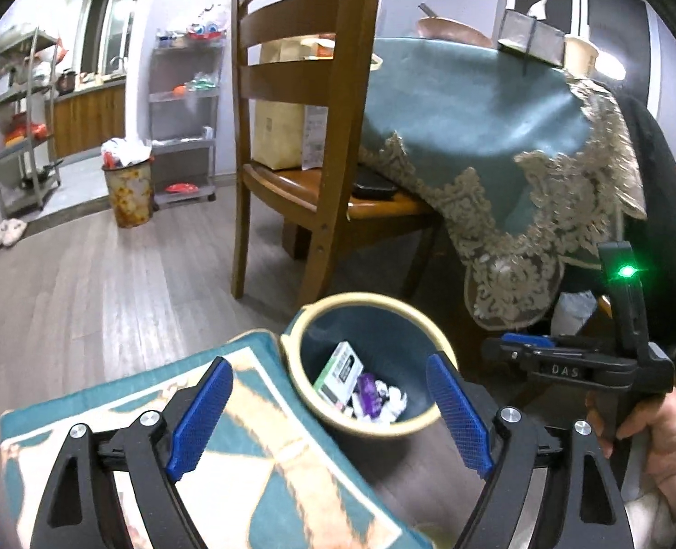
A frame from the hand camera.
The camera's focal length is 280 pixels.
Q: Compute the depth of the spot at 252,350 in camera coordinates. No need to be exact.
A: About 40 centimetres.
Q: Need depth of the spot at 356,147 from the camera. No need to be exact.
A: About 35 centimetres.
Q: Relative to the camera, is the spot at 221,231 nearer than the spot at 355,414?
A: No.
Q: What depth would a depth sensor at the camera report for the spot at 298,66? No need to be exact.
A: About 33 centimetres.
